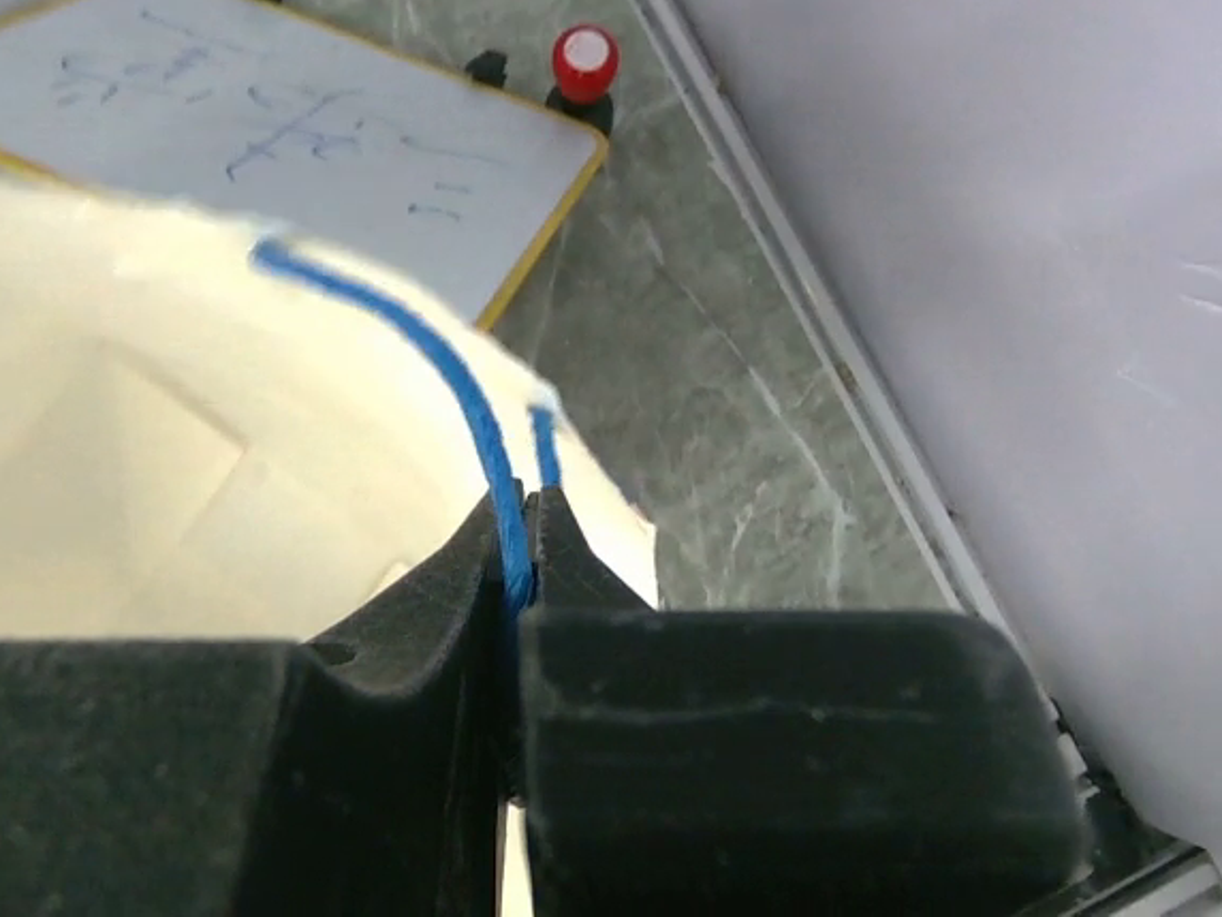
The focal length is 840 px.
From this vantage point, how far off is the red-topped knob?
[A] 67.1 centimeters
[B] 43.8 centimeters
[C] 102.8 centimeters
-> [B]
how wide the red-topped knob is?
[A] 3.5 centimeters
[B] 1.8 centimeters
-> [A]
